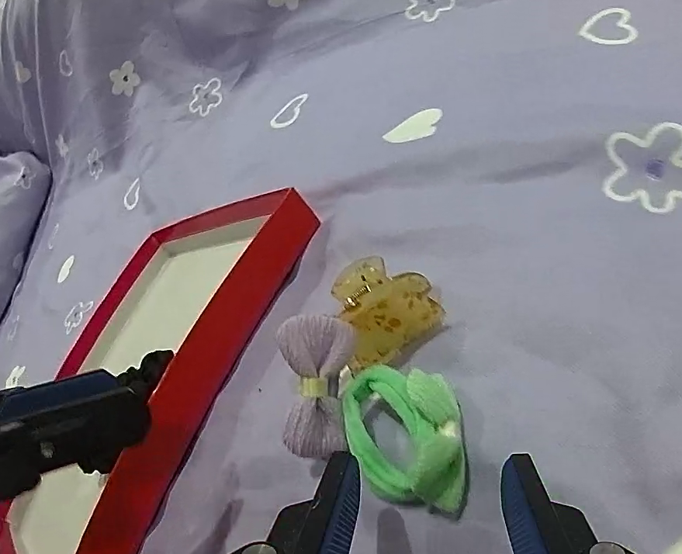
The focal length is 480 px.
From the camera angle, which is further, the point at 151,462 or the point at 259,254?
the point at 259,254

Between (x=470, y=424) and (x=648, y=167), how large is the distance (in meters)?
0.125

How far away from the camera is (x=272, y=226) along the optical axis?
0.252 meters

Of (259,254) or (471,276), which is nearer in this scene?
(471,276)

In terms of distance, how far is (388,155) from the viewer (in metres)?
0.266

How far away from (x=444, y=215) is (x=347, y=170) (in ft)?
0.297

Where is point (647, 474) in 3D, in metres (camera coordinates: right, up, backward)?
(0.081, -0.052, -0.101)

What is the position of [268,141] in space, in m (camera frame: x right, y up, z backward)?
(-0.059, 0.108, -0.367)

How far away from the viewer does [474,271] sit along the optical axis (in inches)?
7.15

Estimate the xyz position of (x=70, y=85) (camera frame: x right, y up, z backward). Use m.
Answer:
(-0.384, 0.274, -0.554)

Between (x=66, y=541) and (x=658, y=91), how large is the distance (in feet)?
1.388

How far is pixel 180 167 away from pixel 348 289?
33.6 centimetres

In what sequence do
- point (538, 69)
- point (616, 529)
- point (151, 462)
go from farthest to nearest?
point (538, 69), point (151, 462), point (616, 529)

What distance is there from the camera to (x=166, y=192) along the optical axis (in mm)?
453

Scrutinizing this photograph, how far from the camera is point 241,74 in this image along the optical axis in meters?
0.444

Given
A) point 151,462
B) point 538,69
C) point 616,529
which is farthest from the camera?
point 538,69

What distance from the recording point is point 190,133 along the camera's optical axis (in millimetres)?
466

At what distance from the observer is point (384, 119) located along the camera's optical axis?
0.961ft

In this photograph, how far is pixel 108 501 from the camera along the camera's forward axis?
0.581 ft

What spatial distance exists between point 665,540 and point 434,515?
6.9 centimetres

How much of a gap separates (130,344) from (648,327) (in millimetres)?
337

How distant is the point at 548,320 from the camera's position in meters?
0.150

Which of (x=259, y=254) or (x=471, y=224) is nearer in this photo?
(x=471, y=224)
